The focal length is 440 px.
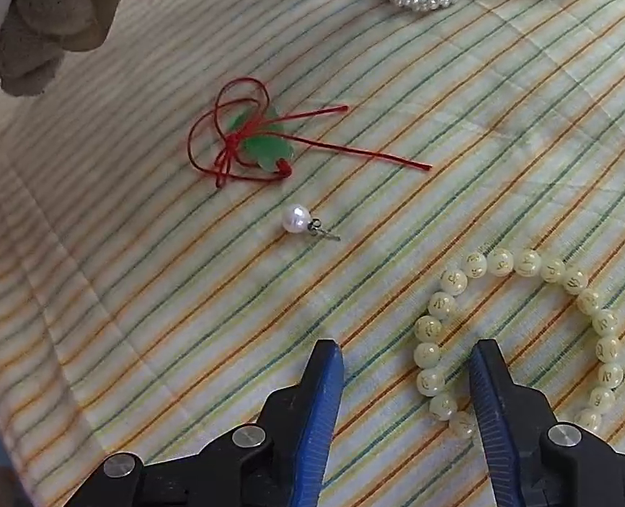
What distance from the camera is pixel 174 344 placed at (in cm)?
13.6

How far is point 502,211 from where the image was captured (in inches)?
4.72

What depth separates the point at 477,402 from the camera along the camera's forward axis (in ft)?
0.325

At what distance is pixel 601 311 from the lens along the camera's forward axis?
3.99 inches

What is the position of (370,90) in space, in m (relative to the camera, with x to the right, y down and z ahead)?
(0.018, -0.056, 0.144)

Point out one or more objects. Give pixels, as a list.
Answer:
- cream bead bracelet [516, 328]

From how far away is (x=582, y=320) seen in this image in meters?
0.105

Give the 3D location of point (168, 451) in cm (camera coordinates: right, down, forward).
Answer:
(-4.8, 6.2, 12.6)

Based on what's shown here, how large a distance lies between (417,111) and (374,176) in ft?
0.088

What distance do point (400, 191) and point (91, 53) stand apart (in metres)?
0.186

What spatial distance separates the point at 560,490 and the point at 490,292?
2.51 inches

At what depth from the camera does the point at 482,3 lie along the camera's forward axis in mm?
144

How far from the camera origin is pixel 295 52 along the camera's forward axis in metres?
0.159

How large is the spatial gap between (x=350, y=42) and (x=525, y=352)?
0.124 metres

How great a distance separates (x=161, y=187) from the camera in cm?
15.6

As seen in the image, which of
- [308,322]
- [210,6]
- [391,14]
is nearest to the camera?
[308,322]

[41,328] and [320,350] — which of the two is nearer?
[320,350]

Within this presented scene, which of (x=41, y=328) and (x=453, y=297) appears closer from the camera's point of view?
(x=453, y=297)
